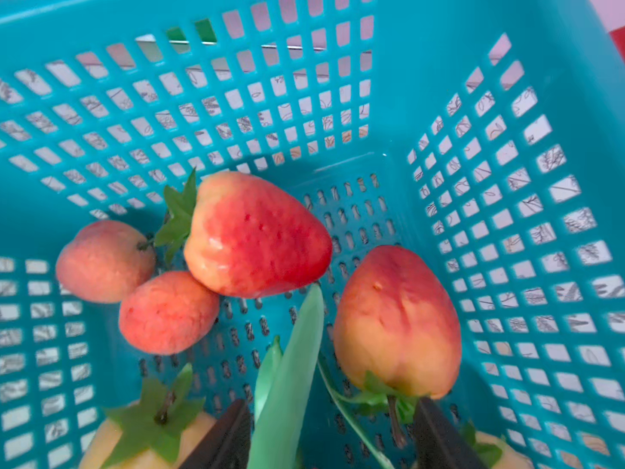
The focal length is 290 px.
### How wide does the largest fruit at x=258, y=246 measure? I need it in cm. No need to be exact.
About 7cm across.

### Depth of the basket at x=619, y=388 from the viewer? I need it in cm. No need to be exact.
It's roughly 10cm from the lens.

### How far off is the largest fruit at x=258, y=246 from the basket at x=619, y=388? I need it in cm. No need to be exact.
About 15cm apart.

